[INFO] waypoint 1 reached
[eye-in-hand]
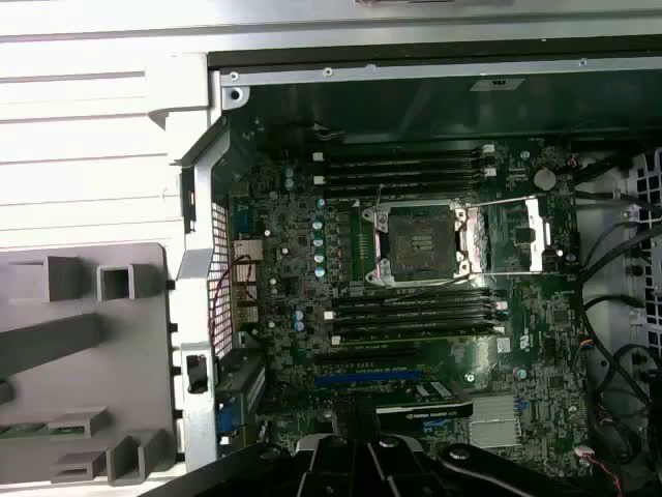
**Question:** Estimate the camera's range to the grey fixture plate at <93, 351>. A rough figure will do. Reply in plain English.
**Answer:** From the lens, the grey fixture plate at <93, 351> is about 371 mm away.

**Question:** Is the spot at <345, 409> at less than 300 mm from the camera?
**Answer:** Yes.

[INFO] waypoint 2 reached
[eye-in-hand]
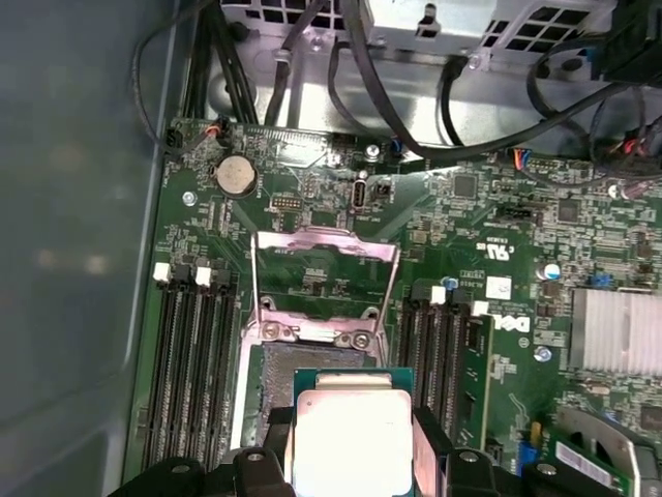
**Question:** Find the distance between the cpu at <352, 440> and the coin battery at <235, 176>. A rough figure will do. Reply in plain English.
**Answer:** The segment joining the cpu at <352, 440> and the coin battery at <235, 176> has a length of 139 mm.

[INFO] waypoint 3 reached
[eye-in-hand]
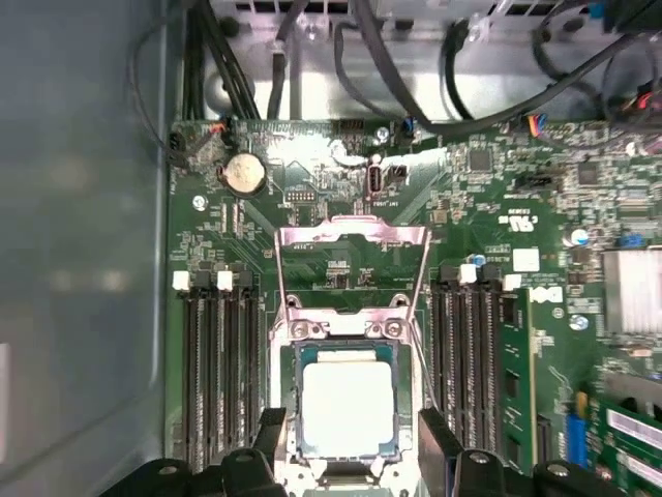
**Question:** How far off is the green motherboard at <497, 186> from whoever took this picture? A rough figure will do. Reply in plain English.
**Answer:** The green motherboard at <497, 186> lies at roughly 215 mm from the camera.

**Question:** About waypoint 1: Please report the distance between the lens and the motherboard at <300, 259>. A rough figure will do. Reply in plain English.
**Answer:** Along the camera's viewing axis, the motherboard at <300, 259> is 361 mm out.

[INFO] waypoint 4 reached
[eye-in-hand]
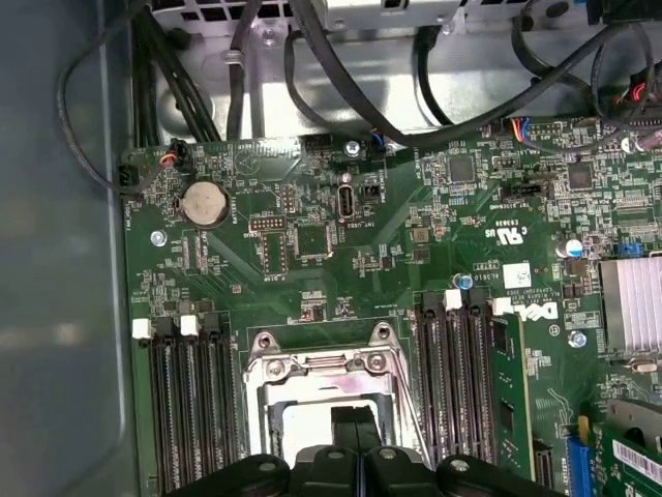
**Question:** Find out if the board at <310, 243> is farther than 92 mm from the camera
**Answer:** Yes.

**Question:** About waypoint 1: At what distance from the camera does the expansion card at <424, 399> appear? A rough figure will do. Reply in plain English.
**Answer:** The range from the camera to the expansion card at <424, 399> is 298 mm.

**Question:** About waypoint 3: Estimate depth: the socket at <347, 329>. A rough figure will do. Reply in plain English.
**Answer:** Measured from the camera, the socket at <347, 329> is 203 mm away.

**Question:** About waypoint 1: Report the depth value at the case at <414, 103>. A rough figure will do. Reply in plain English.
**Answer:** The depth of the case at <414, 103> is 270 mm.

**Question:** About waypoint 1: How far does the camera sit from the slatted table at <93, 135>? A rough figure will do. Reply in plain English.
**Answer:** From where the picture was taken, the slatted table at <93, 135> is about 382 mm away.

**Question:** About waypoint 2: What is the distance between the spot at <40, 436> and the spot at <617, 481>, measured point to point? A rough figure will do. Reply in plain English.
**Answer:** The Euclidean distance from the spot at <40, 436> to the spot at <617, 481> measures 209 mm.

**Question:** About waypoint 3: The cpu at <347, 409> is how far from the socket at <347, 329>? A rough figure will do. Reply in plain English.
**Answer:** The direct distance between the socket at <347, 329> and the cpu at <347, 409> works out to 38 mm.

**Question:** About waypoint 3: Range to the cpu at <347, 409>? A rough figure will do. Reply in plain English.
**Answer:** The cpu at <347, 409> is at a depth of 197 mm.

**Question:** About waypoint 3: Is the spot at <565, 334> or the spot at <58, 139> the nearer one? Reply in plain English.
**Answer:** Weighing the spot at <565, 334> against the spot at <58, 139> for camera distance, the nearer is the spot at <58, 139>.

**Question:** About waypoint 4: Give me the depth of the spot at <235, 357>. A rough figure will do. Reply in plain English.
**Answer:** The depth of the spot at <235, 357> is 191 mm.

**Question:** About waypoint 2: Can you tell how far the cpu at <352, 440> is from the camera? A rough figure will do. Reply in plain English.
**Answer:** The estimated depth of the cpu at <352, 440> from the camera is 144 mm.

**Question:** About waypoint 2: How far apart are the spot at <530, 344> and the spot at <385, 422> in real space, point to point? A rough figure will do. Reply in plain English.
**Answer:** Measured in 3D, the distance from the spot at <530, 344> to the spot at <385, 422> is 114 mm.

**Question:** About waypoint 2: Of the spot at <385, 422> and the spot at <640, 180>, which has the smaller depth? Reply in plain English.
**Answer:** Comparing the spot at <385, 422> with the spot at <640, 180>, the nearer to the camera is the spot at <385, 422>.

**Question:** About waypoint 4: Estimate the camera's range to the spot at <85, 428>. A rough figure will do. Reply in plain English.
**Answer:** The z-distance from the camera to the spot at <85, 428> is 156 mm.

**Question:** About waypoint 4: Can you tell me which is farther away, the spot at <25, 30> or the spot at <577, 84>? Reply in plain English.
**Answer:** Comparing the spot at <577, 84> and the spot at <25, 30>, the more distant object is the spot at <577, 84>.

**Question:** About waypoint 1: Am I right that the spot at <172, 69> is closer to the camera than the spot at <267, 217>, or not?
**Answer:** Yes.

